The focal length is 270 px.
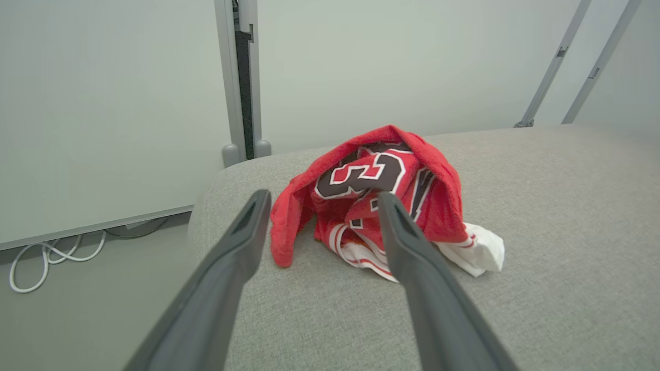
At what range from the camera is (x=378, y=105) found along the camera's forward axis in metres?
0.76

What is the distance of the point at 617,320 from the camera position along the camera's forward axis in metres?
0.22

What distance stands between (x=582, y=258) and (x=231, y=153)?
0.65m

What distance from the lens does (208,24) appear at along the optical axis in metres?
0.49

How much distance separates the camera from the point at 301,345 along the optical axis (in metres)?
0.19

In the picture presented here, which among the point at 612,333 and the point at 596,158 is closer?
the point at 612,333

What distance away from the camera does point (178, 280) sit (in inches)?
23.94

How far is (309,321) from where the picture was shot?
8.14 inches

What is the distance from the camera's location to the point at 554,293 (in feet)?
0.77

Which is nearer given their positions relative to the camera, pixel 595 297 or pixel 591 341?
pixel 591 341

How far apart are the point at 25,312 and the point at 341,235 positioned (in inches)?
28.51

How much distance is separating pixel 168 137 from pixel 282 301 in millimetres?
513

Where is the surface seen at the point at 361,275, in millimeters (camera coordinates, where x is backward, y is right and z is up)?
(-237, 27, -78)

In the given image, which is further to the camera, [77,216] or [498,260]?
[77,216]

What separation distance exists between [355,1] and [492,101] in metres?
0.64

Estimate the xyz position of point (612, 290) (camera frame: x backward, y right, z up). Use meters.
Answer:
(-0.242, 0.265, -0.099)

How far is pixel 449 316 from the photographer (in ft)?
0.20
